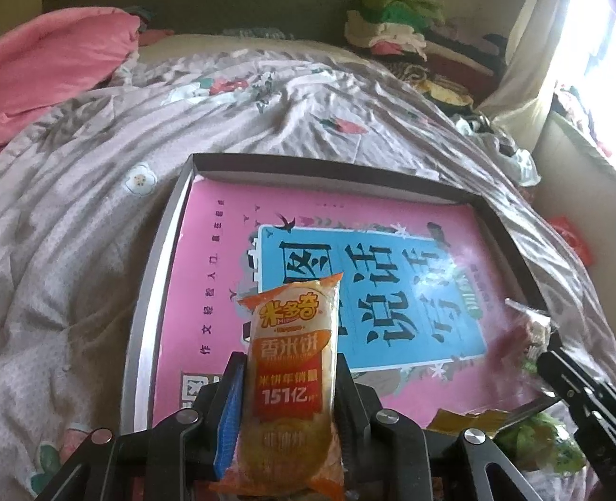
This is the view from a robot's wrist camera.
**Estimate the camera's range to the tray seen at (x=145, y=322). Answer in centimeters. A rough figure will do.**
13 centimeters.

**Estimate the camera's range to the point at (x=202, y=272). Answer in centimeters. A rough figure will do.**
18 centimeters.

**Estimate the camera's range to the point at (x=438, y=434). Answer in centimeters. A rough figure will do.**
7 centimeters.

